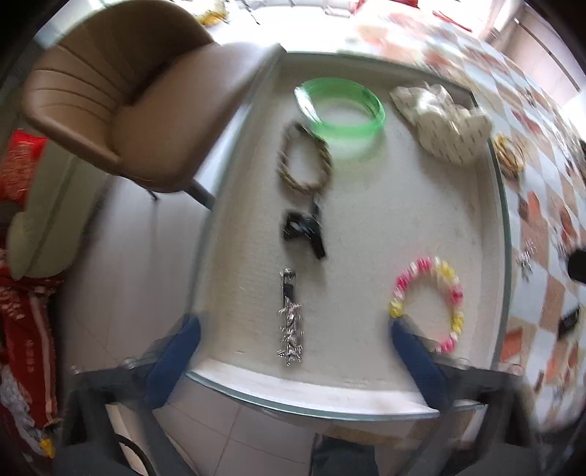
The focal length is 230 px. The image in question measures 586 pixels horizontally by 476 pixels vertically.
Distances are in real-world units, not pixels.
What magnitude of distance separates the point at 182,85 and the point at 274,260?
51.2 cm

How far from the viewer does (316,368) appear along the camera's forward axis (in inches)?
5.54

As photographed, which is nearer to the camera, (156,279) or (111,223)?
(156,279)

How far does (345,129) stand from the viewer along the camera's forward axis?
0.480 ft

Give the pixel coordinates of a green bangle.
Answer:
(341, 110)

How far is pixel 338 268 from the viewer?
150mm

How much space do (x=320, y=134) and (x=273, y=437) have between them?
0.92m

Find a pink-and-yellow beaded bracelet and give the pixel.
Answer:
(430, 304)

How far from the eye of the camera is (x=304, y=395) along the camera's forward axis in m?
0.12

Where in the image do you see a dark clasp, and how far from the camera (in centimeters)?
[291,319], 14.7 centimeters

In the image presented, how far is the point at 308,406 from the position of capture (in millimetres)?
109

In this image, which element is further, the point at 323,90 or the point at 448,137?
the point at 323,90

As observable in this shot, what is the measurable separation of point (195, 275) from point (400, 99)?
22.4cm

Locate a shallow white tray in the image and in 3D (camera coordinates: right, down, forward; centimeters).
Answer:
(366, 227), at (5.0, -1.6, 15.4)

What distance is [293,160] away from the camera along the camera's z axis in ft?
0.55

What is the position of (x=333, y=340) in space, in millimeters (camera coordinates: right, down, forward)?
(25, 61, 143)

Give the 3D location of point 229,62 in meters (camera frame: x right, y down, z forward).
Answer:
(-0.154, -0.438, 0.375)

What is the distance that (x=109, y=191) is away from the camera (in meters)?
0.88

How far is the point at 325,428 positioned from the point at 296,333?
89 mm

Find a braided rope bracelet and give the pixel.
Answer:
(306, 161)

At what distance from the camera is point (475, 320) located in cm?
13.4

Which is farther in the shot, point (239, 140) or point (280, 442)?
point (280, 442)
